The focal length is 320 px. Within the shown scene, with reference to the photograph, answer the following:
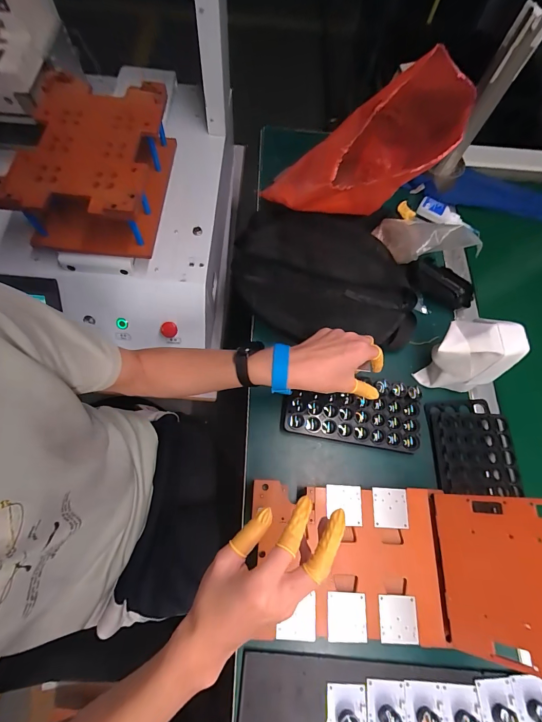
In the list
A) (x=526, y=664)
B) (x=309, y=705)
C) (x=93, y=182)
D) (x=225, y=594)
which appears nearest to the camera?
(x=225, y=594)

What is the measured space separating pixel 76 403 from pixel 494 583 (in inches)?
19.61

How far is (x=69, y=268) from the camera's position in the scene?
55.6 centimetres

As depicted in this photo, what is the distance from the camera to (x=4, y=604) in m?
0.267

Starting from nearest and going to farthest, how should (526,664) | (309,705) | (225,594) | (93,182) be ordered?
(225,594), (526,664), (309,705), (93,182)

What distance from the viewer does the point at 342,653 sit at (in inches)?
15.10

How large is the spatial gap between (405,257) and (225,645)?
56.6 cm

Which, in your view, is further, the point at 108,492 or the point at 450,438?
the point at 450,438

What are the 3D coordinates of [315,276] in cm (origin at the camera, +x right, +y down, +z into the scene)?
(7.2, -13.6, 52.9)

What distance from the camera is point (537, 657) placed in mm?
315

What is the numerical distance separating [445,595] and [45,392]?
1.593ft

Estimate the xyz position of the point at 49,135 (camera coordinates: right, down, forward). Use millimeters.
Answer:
(-336, -340, 491)

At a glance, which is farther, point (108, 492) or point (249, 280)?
point (249, 280)

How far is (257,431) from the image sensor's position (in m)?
0.475

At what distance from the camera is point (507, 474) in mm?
464

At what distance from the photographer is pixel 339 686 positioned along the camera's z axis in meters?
0.369

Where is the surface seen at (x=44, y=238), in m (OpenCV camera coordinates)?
(-0.359, -0.195, 0.512)

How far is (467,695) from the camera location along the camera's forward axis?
0.375m

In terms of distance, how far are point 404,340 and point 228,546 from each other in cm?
39.9

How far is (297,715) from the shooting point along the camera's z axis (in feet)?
1.179

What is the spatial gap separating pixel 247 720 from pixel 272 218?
694 millimetres

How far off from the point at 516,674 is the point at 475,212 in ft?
2.430

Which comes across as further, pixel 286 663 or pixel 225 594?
pixel 286 663
